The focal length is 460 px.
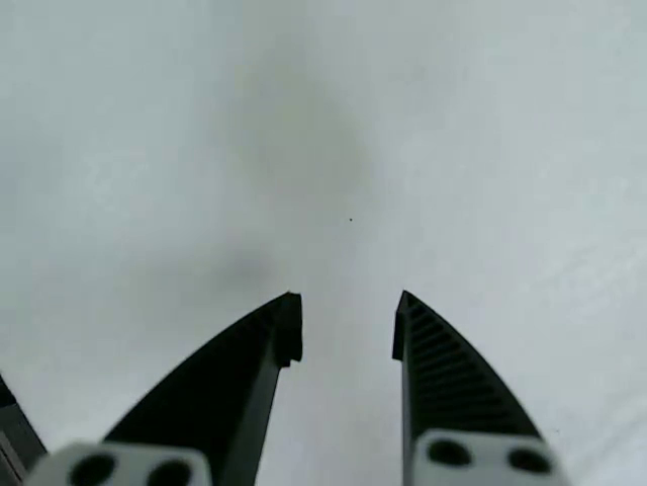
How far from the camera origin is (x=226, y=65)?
188 millimetres

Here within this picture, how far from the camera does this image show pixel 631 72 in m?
0.164

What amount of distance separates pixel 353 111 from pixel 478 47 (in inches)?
2.01

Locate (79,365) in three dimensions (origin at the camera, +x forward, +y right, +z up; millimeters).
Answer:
(203, -104, -56)

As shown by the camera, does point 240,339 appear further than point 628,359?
No

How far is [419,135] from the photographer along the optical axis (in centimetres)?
17.3

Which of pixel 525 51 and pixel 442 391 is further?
pixel 525 51

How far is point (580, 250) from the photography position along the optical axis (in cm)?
16.6

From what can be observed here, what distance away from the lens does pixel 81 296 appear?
20.2 centimetres

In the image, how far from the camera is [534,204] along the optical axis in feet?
0.550

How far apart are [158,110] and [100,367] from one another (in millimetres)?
113

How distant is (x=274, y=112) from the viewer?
0.184 meters

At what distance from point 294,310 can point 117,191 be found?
116mm

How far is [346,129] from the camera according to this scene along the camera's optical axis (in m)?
0.177

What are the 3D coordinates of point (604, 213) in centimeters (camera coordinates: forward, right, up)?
(16.5, 10.3, 0.9)

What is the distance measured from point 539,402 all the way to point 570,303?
38 millimetres

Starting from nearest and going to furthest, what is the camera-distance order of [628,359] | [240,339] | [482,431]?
[482,431] < [240,339] < [628,359]

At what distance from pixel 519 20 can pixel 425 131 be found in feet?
0.170

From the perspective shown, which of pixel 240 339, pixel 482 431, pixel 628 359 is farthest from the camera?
pixel 628 359

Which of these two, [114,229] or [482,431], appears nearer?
[482,431]

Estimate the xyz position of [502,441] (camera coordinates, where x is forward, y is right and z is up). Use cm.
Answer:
(7.6, 3.1, -3.4)

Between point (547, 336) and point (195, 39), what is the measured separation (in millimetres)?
180

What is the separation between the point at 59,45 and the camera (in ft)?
0.668
